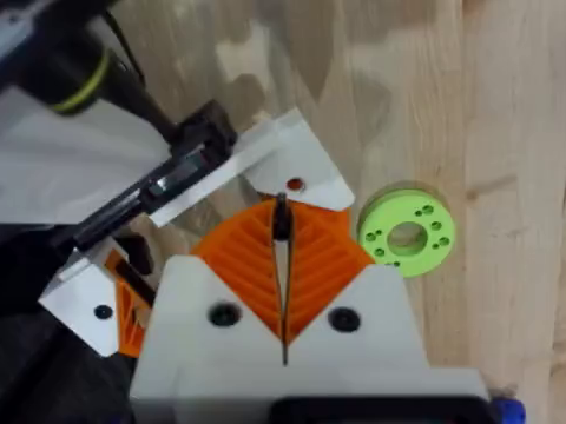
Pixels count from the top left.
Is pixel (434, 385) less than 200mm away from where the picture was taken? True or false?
True
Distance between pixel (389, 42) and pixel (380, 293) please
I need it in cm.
Looks like 29.0cm.
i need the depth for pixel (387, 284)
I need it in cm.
Somewhere near 12.6cm.
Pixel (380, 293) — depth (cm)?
Estimated at 12.2cm.
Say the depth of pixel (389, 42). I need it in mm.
355mm, roughly.
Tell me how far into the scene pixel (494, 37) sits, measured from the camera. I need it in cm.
I'd estimate 35.1cm.
